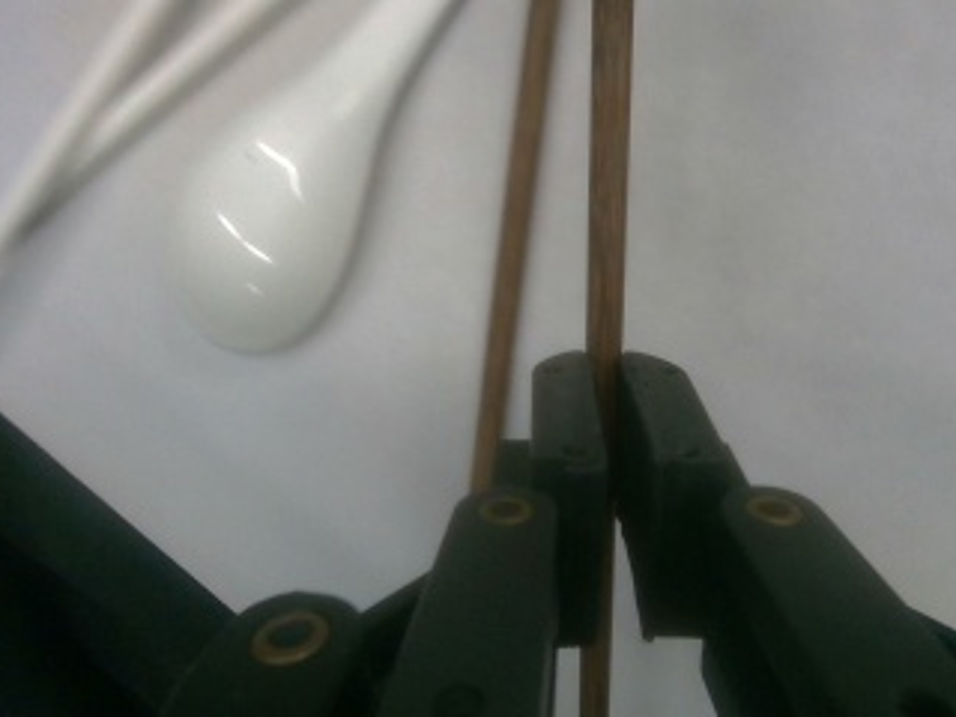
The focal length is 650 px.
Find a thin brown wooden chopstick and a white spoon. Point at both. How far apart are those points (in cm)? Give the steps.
Thin brown wooden chopstick: at (491, 416), depth ≈ 14.9 cm
White spoon: at (270, 210), depth ≈ 15.0 cm
Gap across the image ≈ 7.0 cm
Depth gap = 15.0 − 14.9 = 0.1 cm
Straight-line distance = √(gap across the image² + depth gap²) = √(7.0² + 0.1²) = 7.0 cm
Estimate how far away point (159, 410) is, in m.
0.151
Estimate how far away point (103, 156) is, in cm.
15.1
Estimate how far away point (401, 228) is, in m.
0.149
